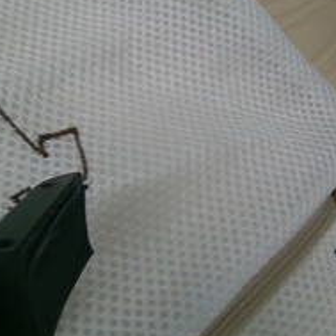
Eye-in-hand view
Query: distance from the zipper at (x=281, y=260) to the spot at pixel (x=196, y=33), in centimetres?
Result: 11.0 centimetres
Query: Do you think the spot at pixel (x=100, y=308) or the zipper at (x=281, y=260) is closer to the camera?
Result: The spot at pixel (x=100, y=308)
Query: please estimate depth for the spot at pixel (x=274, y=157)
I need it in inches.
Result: 6.6 inches
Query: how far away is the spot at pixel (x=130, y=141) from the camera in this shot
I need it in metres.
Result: 0.154 metres
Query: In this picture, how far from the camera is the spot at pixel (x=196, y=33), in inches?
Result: 7.2 inches
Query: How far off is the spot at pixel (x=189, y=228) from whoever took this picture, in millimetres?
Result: 145 millimetres
